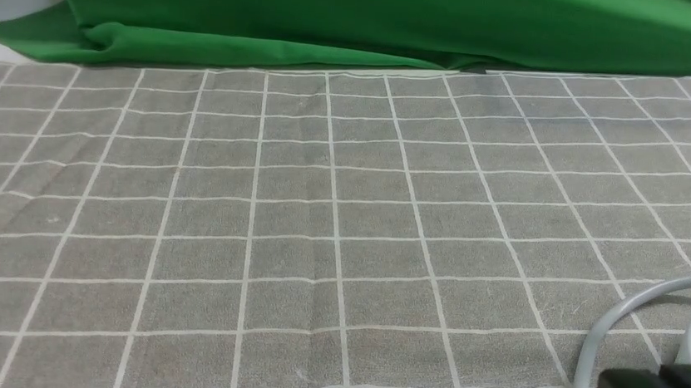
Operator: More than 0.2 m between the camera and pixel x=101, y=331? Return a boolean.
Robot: true
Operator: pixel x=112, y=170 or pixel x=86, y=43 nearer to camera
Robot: pixel x=112, y=170
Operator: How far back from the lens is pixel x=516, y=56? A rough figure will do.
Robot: 0.64 m
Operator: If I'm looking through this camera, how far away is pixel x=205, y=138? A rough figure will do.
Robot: 0.54 m
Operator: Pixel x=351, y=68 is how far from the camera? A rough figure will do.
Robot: 0.66 m
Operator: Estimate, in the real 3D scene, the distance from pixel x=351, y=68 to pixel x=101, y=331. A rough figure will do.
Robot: 0.37 m
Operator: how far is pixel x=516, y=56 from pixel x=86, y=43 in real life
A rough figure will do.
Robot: 0.39 m
